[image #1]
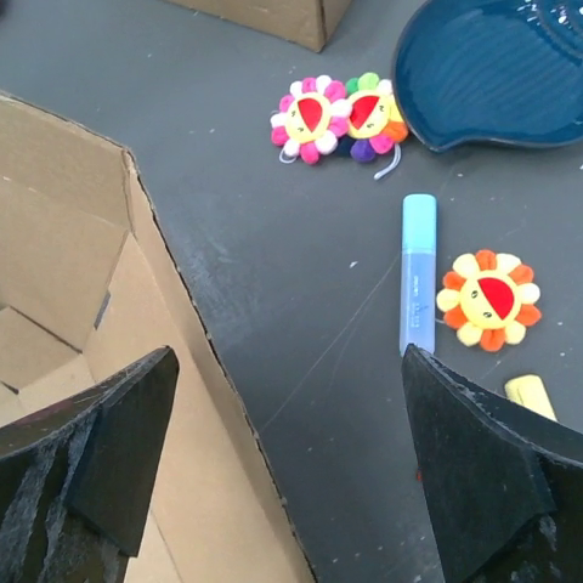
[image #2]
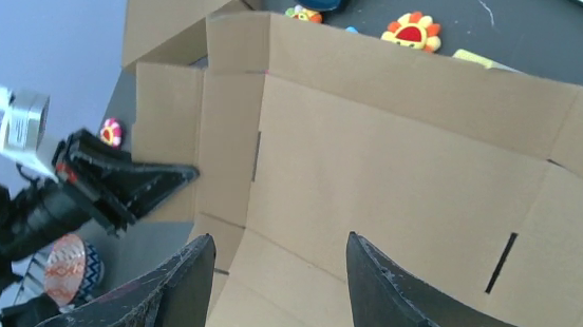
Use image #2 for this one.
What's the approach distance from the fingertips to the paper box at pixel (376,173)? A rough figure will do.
17 cm

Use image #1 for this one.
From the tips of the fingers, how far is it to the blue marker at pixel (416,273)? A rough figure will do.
20 cm

